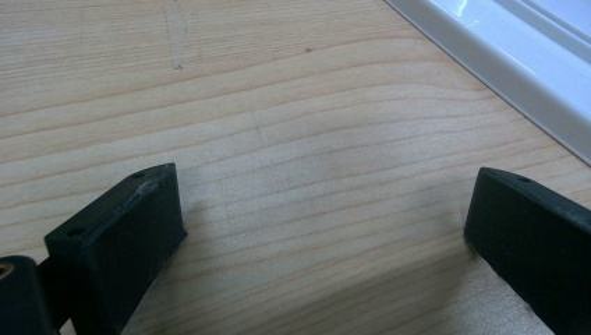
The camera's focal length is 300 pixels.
**Question:** For my depth test, please say which of pixel (78, 90) and pixel (506, 291) is the farther object.
**Answer:** Comparing pixel (78, 90) with pixel (506, 291), the object at greater depth is pixel (78, 90).

**Question:** For my depth test, please say which of pixel (27, 105) and pixel (349, 299) is the farther object.
**Answer:** Comparing pixel (27, 105) with pixel (349, 299), the object at greater depth is pixel (27, 105).

**Question:** For my depth test, please say which of pixel (226, 183) and pixel (195, 41) is the farther object.
**Answer:** Comparing pixel (226, 183) with pixel (195, 41), the object at greater depth is pixel (195, 41).

**Question:** Camera distance of pixel (481, 136)? Roughly is fine.
**Answer:** Pixel (481, 136) lies at roughly 0.11 m from the camera.

**Question:** dist pixel (349, 299) to the bare wooden table at (293, 105)? Roughly is fine.
**Answer:** From pixel (349, 299) to the bare wooden table at (293, 105) it is 0.07 m.

**Question:** how far away is the bare wooden table at (293, 105) from the camera in this shot
Roughly is fine.
**Answer:** The camera sees the bare wooden table at (293, 105) at a depth of 0.12 m.

**Question:** need distance pixel (27, 105) to pixel (226, 183)
Roughly is fine.
**Answer:** Measured in 3D, the distance from pixel (27, 105) to pixel (226, 183) is 0.09 m.

